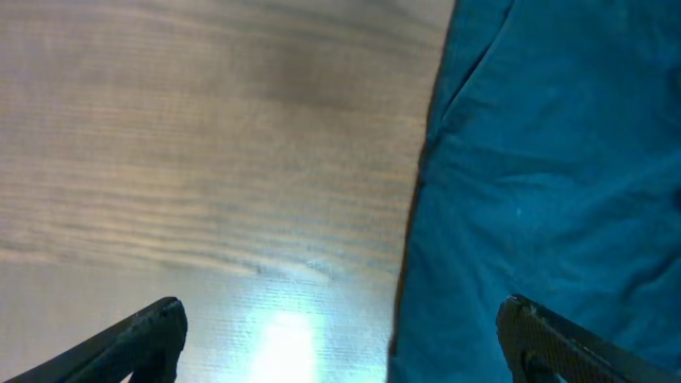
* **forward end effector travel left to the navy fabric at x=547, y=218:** 187 mm
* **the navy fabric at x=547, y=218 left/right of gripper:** Right
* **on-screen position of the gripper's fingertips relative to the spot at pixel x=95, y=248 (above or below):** Below
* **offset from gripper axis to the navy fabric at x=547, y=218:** Right: 177 mm, down: 79 mm
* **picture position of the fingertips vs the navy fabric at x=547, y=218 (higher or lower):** Lower
